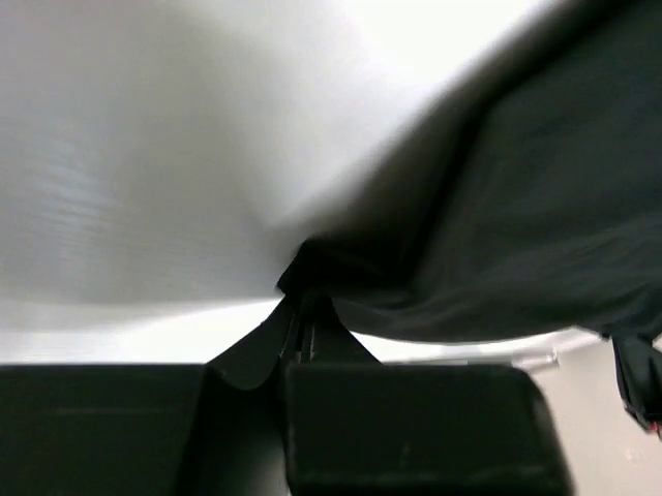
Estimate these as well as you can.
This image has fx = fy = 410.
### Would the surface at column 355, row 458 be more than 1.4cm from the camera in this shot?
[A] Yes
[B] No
A

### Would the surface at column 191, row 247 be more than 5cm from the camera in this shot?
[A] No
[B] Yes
B

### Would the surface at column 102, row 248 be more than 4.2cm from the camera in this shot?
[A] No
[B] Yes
B

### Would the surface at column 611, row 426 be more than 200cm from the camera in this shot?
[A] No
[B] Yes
A

